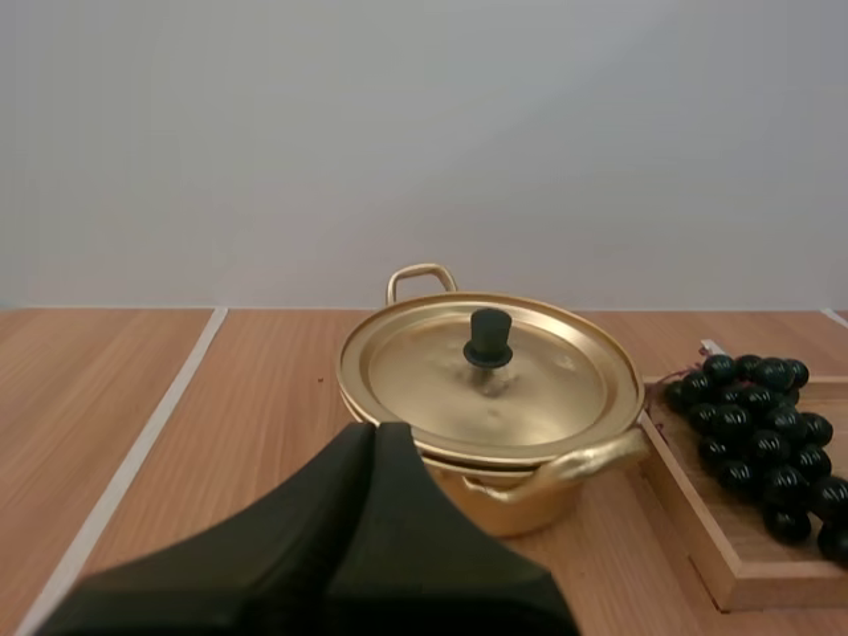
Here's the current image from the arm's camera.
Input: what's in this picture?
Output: A gold pot with a black-knobbed lid sits on a wood-grain table in front of dark gripper fingers, with a bunch of shiny dark grape-like balls in a wooden tray on the right.
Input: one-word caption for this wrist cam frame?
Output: Cookware
Input: Measure the small black knob near (489, 339) for me, longest side. Round it.
Output: 3 centimetres
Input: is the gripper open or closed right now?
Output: It looks closed, with the two dark fingers together at the tips.
Input: How wide does the small black knob near (489, 339) measure? Round it.
Output: 2 centimetres
Input: Tell me how far into the scene the small black knob near (489, 339) sits, measured from the camera. Round it.
Output: 28 centimetres
